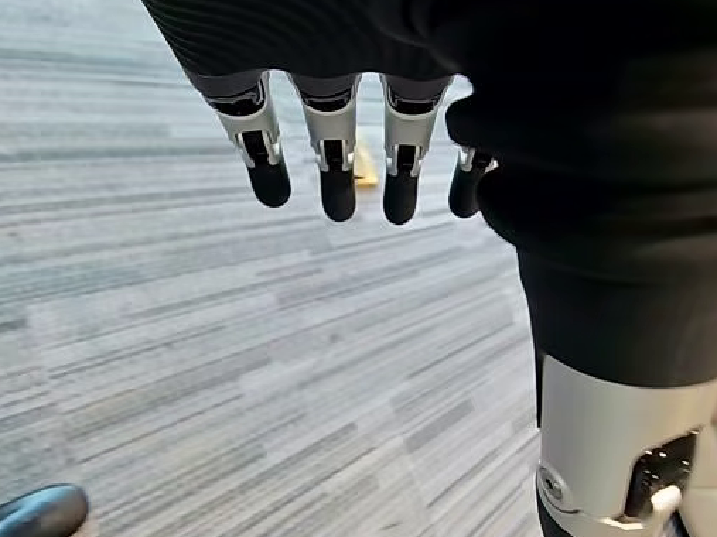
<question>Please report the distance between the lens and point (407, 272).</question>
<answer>approximately 93.9 cm</answer>
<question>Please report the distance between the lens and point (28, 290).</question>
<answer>approximately 54.6 cm</answer>
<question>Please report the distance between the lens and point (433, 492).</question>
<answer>approximately 81.1 cm</answer>
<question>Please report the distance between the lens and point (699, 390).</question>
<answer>approximately 5.3 cm</answer>
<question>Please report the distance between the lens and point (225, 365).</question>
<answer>approximately 65.1 cm</answer>
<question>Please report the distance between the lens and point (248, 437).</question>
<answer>approximately 63.8 cm</answer>
